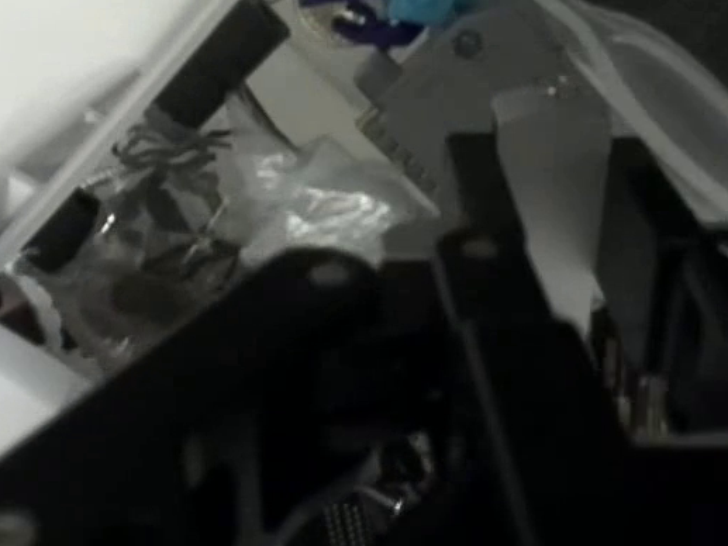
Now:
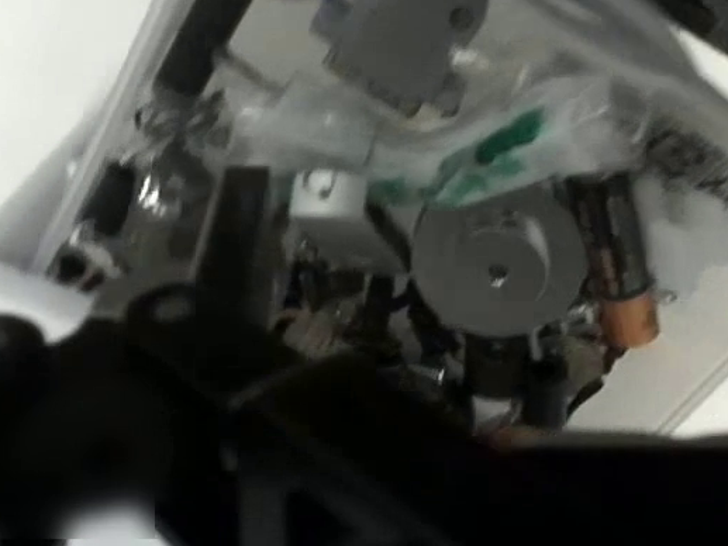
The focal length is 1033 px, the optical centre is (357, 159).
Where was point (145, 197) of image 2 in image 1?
[104, 234]
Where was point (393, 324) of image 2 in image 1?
hidden
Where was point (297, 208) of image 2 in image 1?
hidden
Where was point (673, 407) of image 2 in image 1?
out of view
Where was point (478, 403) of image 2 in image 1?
out of view
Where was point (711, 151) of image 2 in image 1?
out of view
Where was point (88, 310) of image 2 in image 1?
[26, 366]
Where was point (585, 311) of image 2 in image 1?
hidden
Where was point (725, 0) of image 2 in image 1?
hidden
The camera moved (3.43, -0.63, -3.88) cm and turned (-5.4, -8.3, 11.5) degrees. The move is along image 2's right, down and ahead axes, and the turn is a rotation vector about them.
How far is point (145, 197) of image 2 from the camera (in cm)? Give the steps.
Same point in image 1: (104, 234)
Lens distortion: small
With the camera's turn undone = (104, 234) rotated by (5.4, 8.3, -11.5) degrees = (268, 169)
Parallax in x = 268 - 145 = 123 px
Pixels from centre = 268 - 357 = -89 px
Depth = (focal length × move right - pixels from centre × move ahead) / parallax = (1033 × 3.43 - (-89) × (-3.88)) / 123 = (3543.19 - 345.32) / 123 = 3197.87 / 123 = 26.0 cm
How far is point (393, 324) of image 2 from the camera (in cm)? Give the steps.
Same point in image 1: hidden, so can't triangulate
Depth ≈ 27.8 cm
